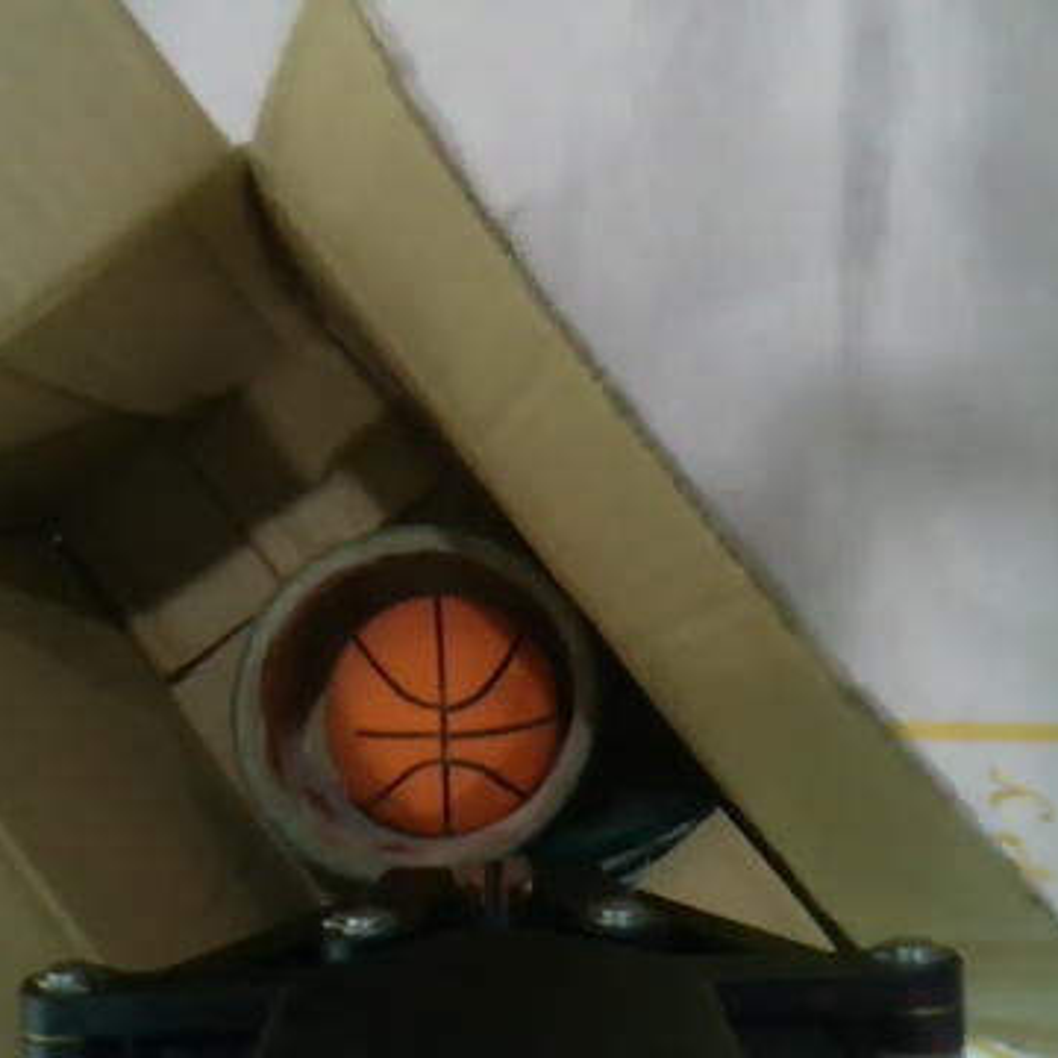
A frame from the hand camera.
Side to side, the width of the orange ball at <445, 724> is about six centimetres.
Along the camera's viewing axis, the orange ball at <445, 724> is thirty-one centimetres out.
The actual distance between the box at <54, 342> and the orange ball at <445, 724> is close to twelve centimetres.
